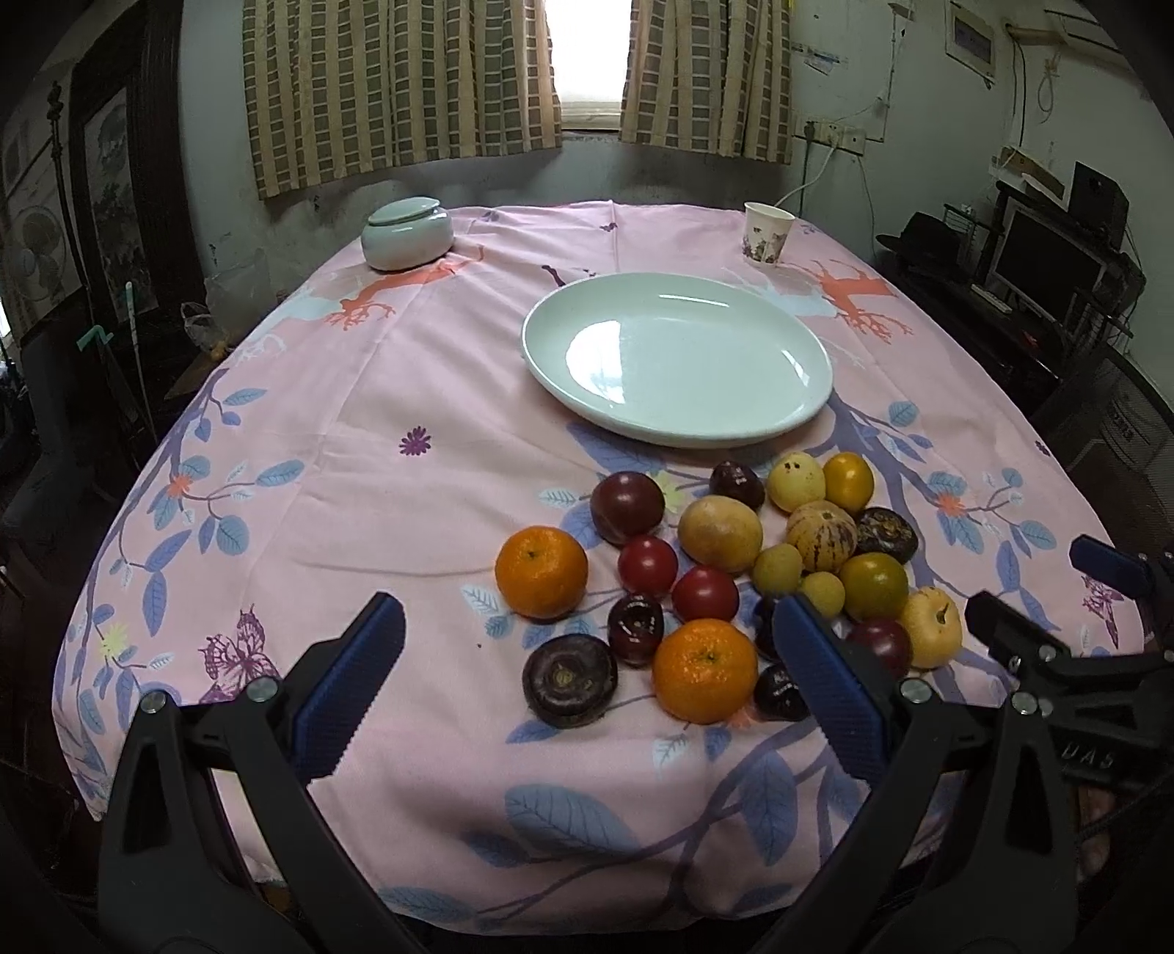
- With a single light equally far from each, which of the dark purple-brown fruit seen at [625, 501] or the white bowl seen at [409, 233] would shade a tinier patch of the surface behind it?
- the dark purple-brown fruit
- Is it a mistake to think the white bowl seen at [409, 233] is larger in real life than the dark purple-brown fruit seen at [625, 501]?
- no
- Dragging the white bowl seen at [409, 233] to the right in the image: away from the centre or toward the centre?
- toward the centre
